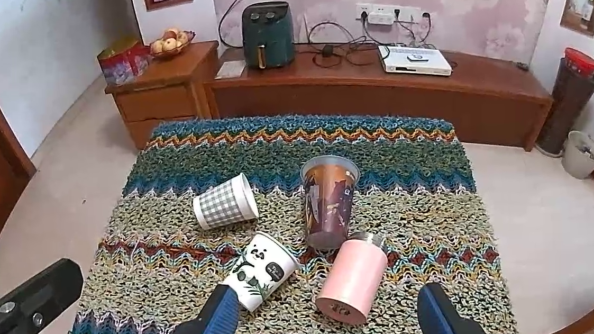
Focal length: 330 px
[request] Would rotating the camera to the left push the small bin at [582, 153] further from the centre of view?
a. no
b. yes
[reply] b.
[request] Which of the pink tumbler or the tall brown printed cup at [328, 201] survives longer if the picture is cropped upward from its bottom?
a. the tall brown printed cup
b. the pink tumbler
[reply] a.
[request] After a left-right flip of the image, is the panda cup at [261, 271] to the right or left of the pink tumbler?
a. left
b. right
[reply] b.
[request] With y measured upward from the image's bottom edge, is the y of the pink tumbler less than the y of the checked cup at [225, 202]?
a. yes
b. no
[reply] a.
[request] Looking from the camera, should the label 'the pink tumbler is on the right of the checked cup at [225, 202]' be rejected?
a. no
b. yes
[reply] a.
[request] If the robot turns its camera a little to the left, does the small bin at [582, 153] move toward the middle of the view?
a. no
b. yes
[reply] a.
